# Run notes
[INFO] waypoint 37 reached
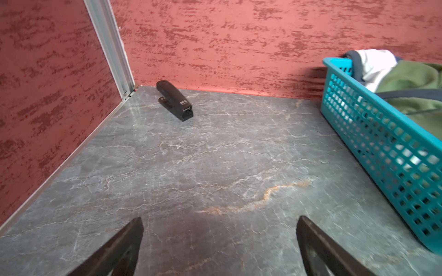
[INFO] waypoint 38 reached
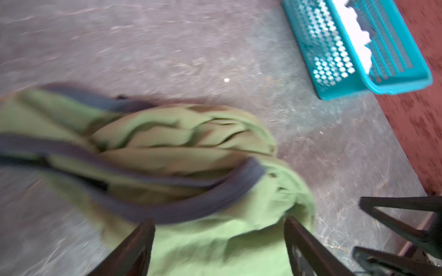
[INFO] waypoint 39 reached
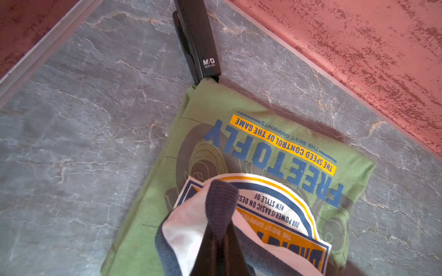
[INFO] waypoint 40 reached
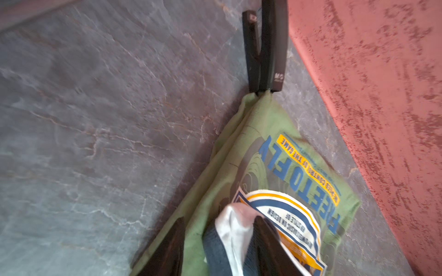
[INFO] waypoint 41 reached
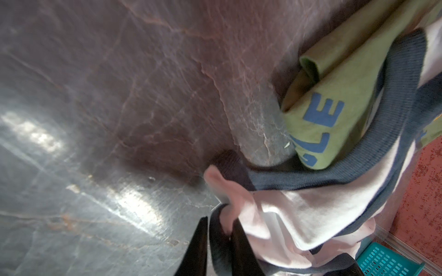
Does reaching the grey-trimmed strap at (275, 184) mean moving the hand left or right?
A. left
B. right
B
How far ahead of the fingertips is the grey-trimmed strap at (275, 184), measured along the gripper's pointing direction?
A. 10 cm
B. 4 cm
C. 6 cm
B
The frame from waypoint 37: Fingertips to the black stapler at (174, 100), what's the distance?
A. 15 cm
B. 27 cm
B
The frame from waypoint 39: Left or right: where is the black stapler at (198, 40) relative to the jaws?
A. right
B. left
B
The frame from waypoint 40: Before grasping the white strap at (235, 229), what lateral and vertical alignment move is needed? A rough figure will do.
1 cm right, then 2 cm down.
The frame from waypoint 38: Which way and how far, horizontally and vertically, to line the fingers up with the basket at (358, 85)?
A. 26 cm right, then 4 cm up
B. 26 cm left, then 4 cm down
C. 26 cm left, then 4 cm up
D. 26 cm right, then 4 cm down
A
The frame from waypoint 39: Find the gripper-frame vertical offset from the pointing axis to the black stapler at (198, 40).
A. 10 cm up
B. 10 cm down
A
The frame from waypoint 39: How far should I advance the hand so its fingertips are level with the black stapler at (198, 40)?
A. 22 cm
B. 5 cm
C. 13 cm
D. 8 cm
C
